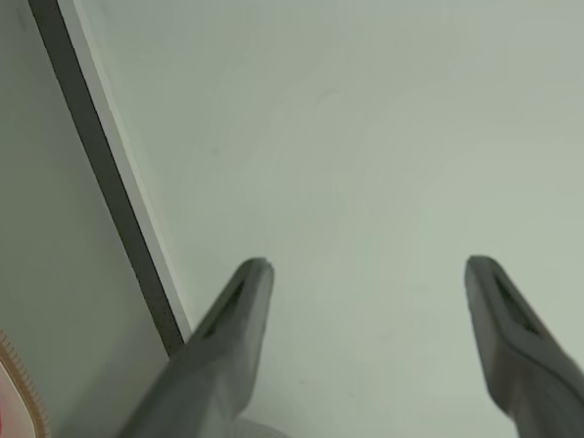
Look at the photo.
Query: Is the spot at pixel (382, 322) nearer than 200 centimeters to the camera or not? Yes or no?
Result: Yes
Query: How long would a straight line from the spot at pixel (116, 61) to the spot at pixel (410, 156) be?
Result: Roughly 42.1 centimeters in a straight line.
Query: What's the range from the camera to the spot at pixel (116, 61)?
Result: About 68.6 centimeters.
